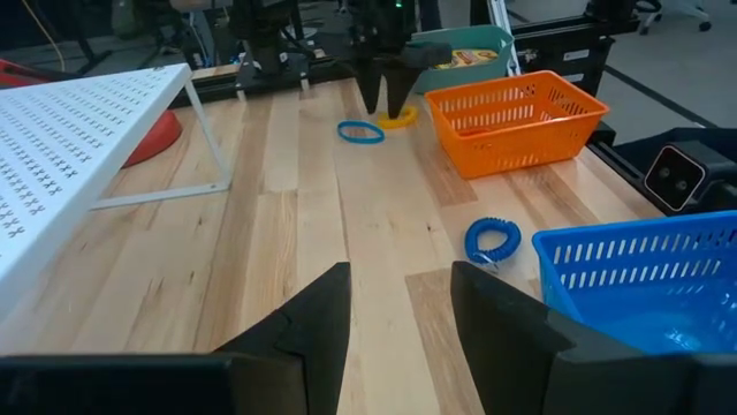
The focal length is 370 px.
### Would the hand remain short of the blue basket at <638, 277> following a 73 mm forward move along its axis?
Yes

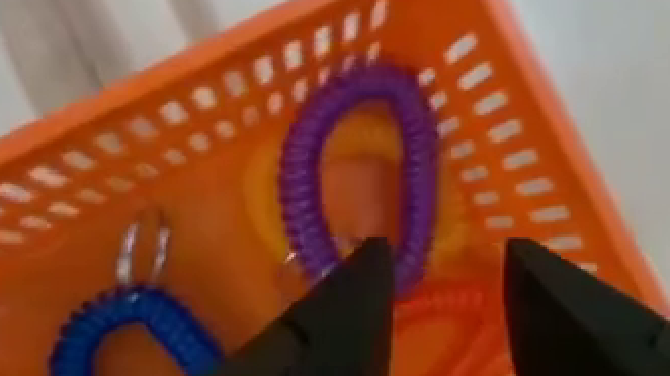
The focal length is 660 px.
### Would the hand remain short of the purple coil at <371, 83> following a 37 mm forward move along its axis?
Yes

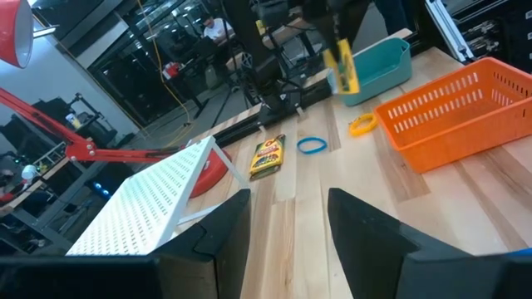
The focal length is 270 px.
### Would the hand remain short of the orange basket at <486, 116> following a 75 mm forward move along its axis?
Yes

